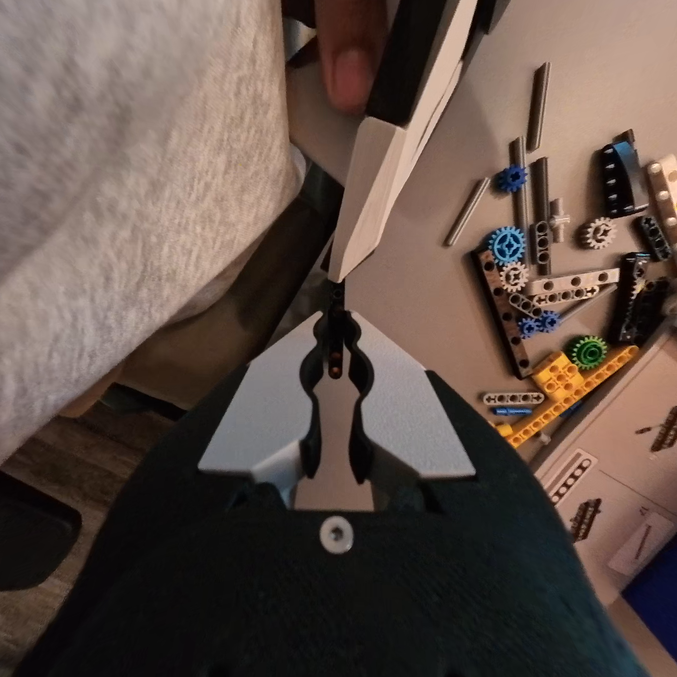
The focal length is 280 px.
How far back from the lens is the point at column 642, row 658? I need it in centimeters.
23.9 centimeters
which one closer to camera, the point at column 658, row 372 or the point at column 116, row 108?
the point at column 116, row 108
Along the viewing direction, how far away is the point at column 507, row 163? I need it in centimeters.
15.9 centimeters
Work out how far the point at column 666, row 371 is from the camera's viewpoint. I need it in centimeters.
17.6 centimeters
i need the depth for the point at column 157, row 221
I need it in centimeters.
9.2 centimeters
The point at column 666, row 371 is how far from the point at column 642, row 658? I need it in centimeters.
26.2 centimeters
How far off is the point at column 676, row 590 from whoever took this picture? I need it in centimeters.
19.6 centimeters
